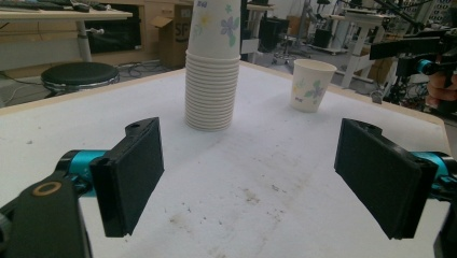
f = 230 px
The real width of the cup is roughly 5.7 cm.
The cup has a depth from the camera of 39.4 cm.
